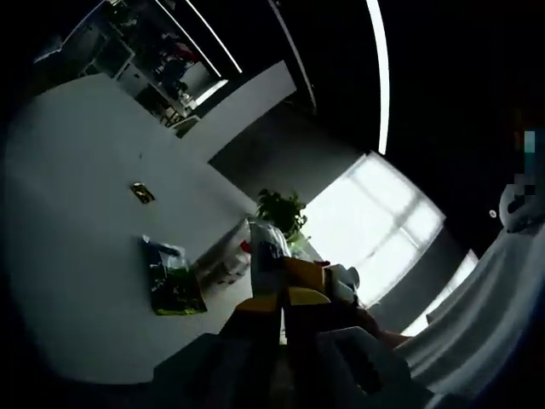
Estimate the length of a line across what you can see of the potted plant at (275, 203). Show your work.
Real span ≈ 36.0 cm
Endpoints: (261, 191), (302, 226)
Span in pixels = √((302 − 261)² + (226 − 191)²) = 54 px
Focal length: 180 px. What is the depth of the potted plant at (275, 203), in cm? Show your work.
Distance from the camera = focal length × real span ÷ span in pixels = 180 × 36.0 ÷ 54 = 120.0 cm
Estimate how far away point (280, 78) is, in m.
2.61
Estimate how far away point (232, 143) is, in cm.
377.8
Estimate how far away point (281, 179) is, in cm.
307.8
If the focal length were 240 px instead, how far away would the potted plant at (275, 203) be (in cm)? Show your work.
Distance from the camera = focal length × real span ÷ span in pixels = 240 × 36.0 ÷ 54 = 160.0 cm
